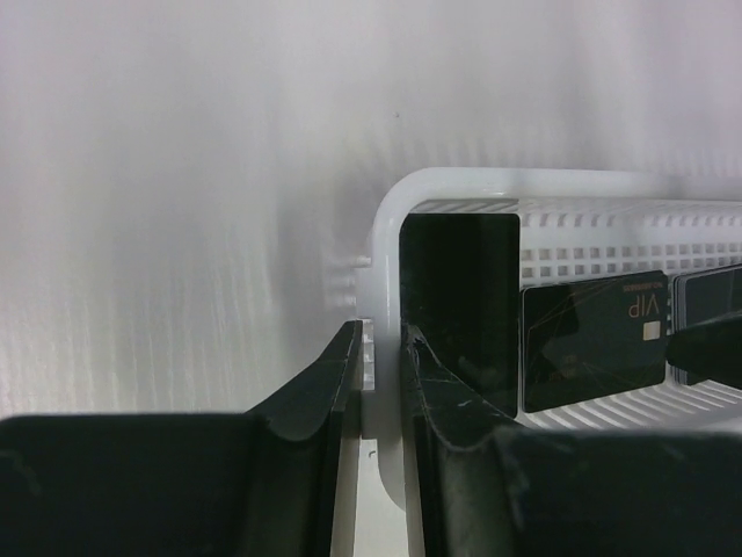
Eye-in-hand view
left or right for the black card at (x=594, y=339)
To reach the black card at (x=594, y=339), the hand has to go right.
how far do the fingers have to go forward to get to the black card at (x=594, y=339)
The remaining forward travel before the fingers are even with the black card at (x=594, y=339) is 2.6cm.
